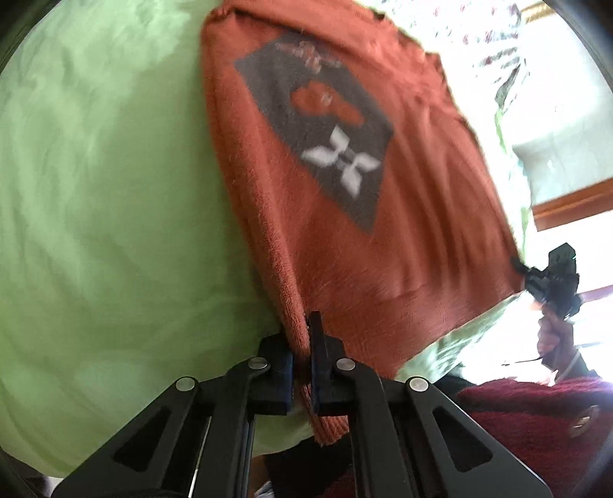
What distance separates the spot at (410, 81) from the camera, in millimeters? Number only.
266
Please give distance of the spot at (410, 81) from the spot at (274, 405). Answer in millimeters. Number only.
422
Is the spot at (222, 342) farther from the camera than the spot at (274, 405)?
Yes.
